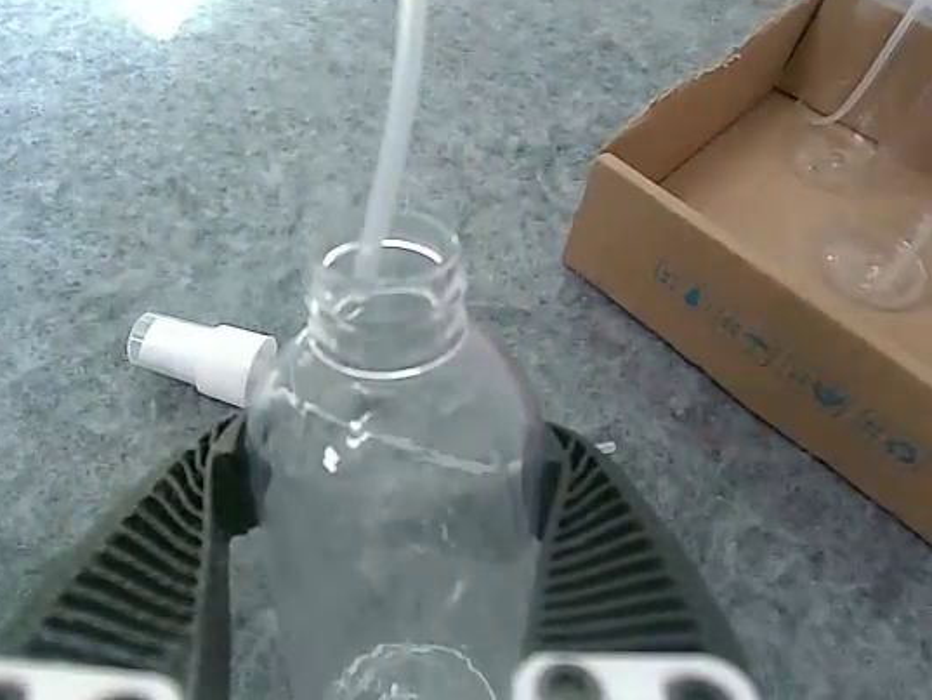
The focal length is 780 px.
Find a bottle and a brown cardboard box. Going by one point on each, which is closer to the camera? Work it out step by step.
Bottle: at (396, 429), depth ≈ 11.0 cm
Brown cardboard box: at (700, 226), depth ≈ 23.3 cm
Depths: 11.0 < 23.3
Answer: bottle
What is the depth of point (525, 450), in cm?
11.4
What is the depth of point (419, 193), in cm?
29.6
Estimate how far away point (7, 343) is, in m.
0.248
